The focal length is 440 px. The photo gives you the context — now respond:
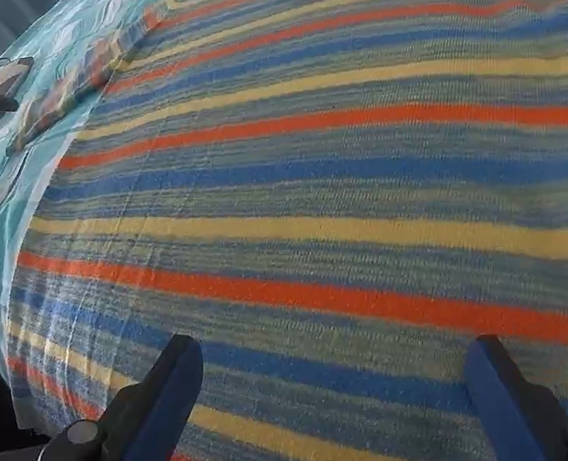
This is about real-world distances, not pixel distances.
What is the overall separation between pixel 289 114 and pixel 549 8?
0.14 metres

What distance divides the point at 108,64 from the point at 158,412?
1.364ft

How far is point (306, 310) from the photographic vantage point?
0.15m

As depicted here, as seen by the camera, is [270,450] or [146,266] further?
[146,266]

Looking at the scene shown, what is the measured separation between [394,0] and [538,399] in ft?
0.72

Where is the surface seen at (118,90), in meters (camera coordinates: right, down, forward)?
(-0.146, -0.119, 0.348)

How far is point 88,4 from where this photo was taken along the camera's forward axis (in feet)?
2.40

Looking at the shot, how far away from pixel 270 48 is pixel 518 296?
20.2 centimetres

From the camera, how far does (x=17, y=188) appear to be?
37.6 cm

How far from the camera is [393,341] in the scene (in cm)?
13.0

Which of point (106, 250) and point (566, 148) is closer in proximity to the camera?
point (566, 148)

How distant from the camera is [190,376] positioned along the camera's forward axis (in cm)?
10.6

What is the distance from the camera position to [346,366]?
13.4cm

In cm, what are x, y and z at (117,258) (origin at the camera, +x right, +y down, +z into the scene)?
(-9.0, 1.5, 22.4)

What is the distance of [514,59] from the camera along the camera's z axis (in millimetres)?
157

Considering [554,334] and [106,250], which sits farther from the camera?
[106,250]

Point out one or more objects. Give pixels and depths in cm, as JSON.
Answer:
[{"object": "sweater", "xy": [326, 164], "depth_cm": 18.0}]

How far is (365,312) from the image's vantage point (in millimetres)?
140
